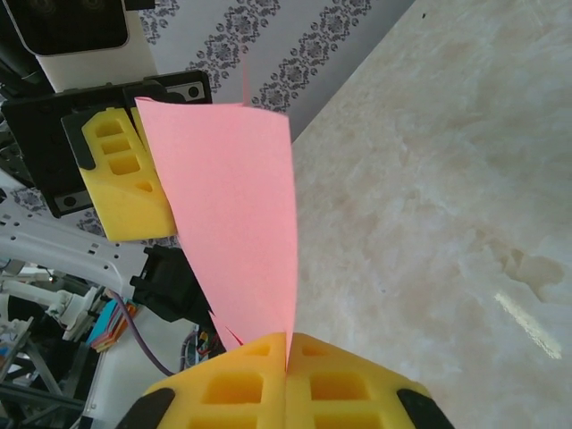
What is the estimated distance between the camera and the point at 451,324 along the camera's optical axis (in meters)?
0.274

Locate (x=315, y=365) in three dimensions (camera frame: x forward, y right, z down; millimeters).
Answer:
(72, 6, 30)

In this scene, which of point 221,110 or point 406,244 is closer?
point 221,110

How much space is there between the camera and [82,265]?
16.57 inches

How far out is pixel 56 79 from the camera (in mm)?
157

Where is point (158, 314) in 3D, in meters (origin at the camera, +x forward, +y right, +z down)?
(0.459, -0.167, 0.126)

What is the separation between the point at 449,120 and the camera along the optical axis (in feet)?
1.298

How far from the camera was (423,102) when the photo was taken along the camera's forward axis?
0.449 meters

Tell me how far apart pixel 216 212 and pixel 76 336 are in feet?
4.446

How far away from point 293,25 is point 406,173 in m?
0.405

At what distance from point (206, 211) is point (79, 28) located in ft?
0.345

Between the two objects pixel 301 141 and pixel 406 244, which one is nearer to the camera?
pixel 406 244

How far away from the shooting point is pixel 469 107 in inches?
14.99

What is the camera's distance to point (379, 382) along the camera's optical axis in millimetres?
65

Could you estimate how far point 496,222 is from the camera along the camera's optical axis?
29.0 cm

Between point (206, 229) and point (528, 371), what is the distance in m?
0.231

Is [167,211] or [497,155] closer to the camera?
[167,211]
